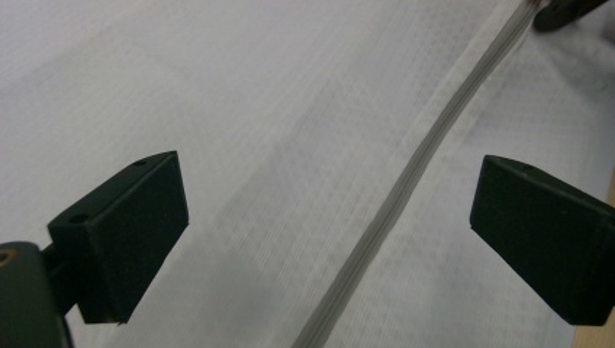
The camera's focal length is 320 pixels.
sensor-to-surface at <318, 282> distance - 153 mm
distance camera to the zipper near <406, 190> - 179 mm
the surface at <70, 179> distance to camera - 166 mm
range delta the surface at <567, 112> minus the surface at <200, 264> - 67 mm
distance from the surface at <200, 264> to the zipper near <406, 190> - 117 mm
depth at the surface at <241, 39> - 228 mm
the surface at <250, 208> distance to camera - 167 mm
